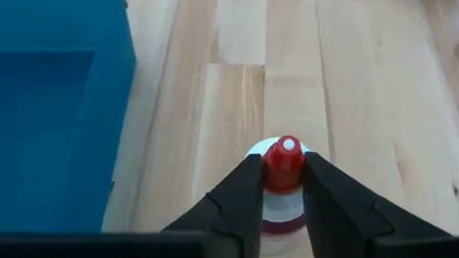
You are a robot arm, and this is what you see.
1. Find the gripper displacement, left-right and up-down in the camera view, that aligns it with the orange-red cap at (283,158).
left 0.1 centimeters / up 0.8 centimeters
